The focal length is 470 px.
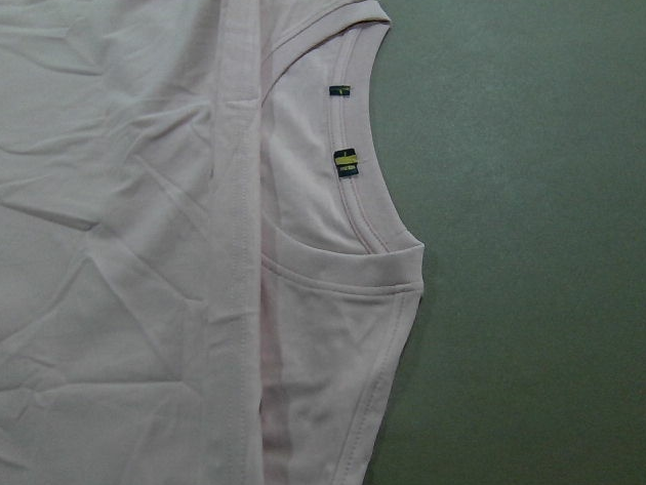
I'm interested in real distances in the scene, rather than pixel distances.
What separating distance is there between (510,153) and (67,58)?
29.4 cm

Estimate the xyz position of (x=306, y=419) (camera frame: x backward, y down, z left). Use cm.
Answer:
(-21.5, 8.0, 0.8)

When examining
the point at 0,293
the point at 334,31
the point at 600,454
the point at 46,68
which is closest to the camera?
the point at 600,454

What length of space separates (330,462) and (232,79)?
22.3cm

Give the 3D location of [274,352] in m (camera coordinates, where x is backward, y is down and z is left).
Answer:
(-0.229, 0.053, 0.023)

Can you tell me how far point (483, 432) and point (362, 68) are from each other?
209 mm

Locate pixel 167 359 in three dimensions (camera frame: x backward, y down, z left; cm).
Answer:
(-23.5, 5.8, 7.7)

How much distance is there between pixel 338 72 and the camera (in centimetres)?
28.6

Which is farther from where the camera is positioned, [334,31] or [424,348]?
[334,31]

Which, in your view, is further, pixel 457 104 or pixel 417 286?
pixel 457 104

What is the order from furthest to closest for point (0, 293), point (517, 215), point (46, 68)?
point (46, 68) > point (0, 293) > point (517, 215)

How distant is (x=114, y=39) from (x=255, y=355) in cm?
24.1

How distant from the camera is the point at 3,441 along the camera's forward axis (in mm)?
230

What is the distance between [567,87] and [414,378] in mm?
181

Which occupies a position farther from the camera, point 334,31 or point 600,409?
point 334,31

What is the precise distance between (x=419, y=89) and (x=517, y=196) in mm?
85

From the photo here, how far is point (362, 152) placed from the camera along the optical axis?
0.864 ft

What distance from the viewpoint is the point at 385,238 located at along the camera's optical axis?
241mm

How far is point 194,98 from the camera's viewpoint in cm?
29.3

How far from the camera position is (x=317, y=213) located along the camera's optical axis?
0.25 meters

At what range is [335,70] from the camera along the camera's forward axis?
0.942ft

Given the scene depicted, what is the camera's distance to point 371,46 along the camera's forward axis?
29.1 cm

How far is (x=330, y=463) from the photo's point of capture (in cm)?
20.7
